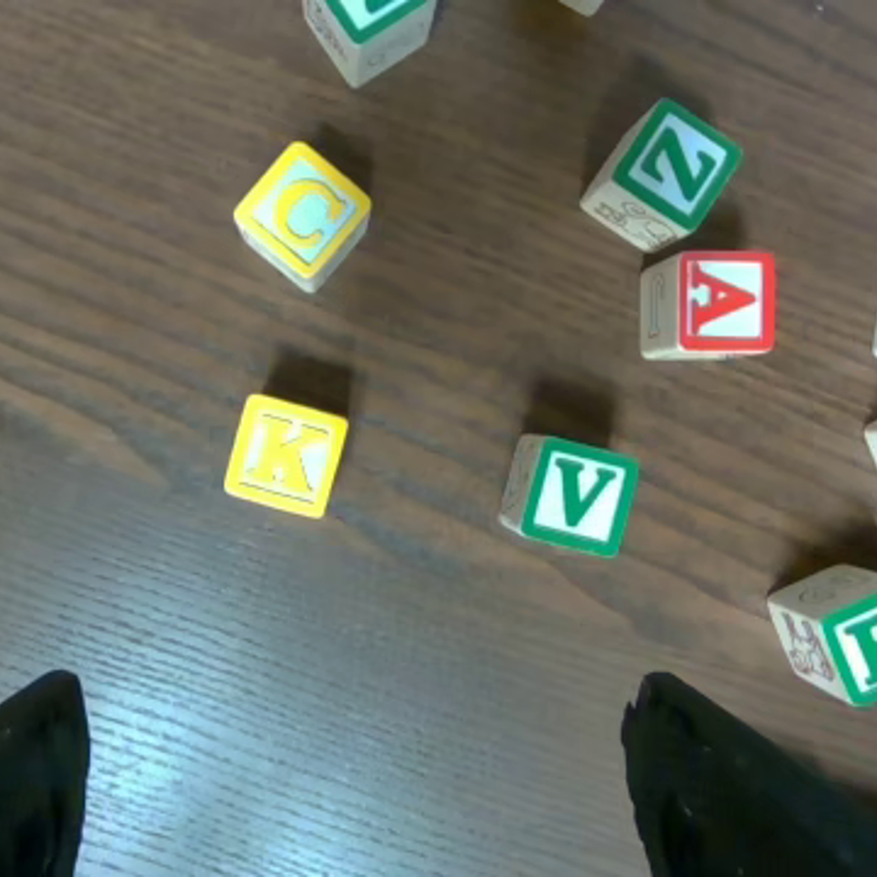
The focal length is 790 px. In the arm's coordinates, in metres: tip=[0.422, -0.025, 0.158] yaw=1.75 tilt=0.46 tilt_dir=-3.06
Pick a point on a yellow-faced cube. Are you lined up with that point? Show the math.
Yellow-faced cube: at (283, 464)
Spot straight below the gripper: (323, 546)
Gap right in the picture ≈ -0.012 m
Gap up in the picture ≈ 0.027 m
Picture right, in the arm's axes = (cos(yaw), sin(yaw)) = (cos(1.75), sin(1.75)) = (-0.178, 0.984)
Picture up, in the arm's axes = (-sin(yaw), cos(yaw)) = (-0.984, -0.178)
Move = gap right × picture right + gap up × picture up = -0.012 × (-0.178, 0.984) + 0.027 × (-0.984, -0.178) = (-0.024, -0.017) m
Target = tip + move = (0.422, -0.025) + (-0.024, -0.017) = (0.398, -0.042) m
Distance to move = √((-0.024)² + (-0.017)²) = 0.029 m
Lined up (within 0.02 m)? 0.029 ≥ 0.02, so no
